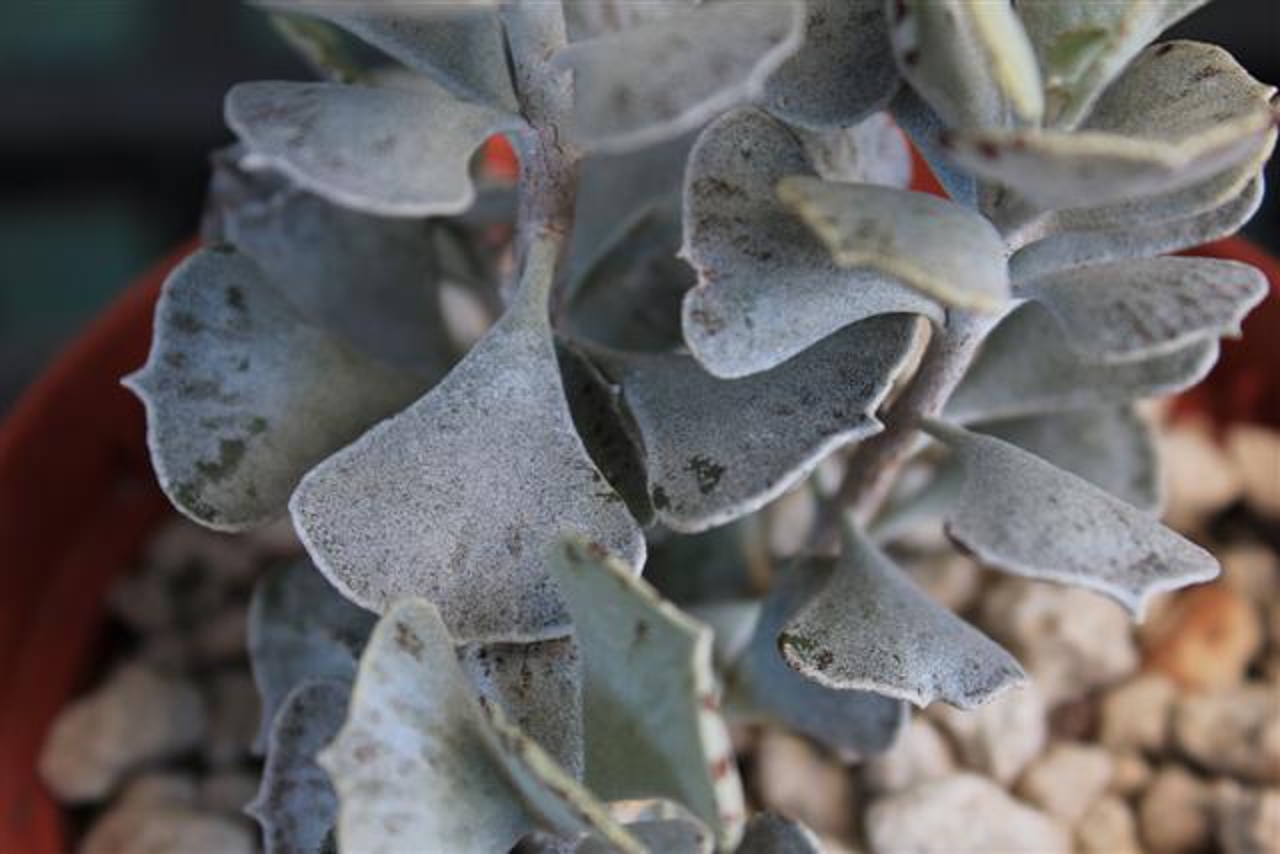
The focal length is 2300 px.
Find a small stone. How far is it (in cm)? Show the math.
Location: (119, 733)
Opposite edges: (43, 777), (195, 689)
Span in pixels = √((195 - 43)² + (777 - 689)²) = 176 px
True span ≈ 1.8 cm
Distance = focal length × true span / span in pixels = 2300 × 1.8 / 176 = 23.5 cm
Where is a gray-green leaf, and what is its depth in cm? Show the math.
Location: (471, 489)
Opposite edges: (379, 609), (551, 249)
Span in pixels = √((551 - 379)² + (609 - 249)²) = 399 px
True span ≈ 3.2 cm
Distance = focal length × true span / span in pixels = 2300 × 3.2 / 399 = 18.4 cm
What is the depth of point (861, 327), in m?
0.19
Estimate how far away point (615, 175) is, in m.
0.22
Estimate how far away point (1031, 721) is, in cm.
24.5
